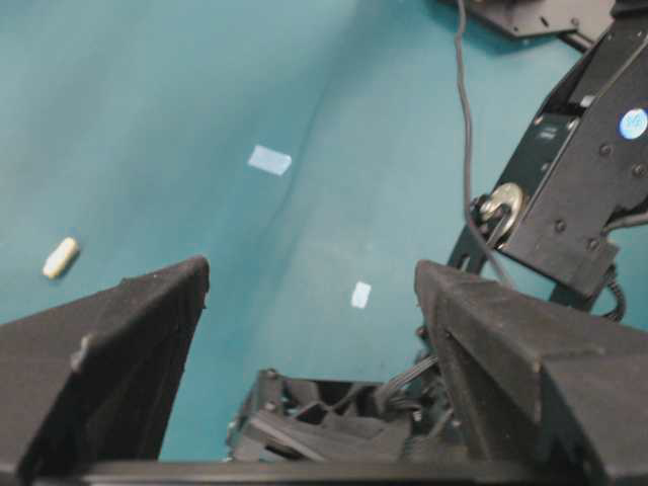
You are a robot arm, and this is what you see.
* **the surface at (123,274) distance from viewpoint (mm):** 391
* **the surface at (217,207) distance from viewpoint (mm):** 431
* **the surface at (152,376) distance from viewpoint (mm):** 128
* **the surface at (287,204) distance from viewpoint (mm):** 450
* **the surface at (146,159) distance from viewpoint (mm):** 427
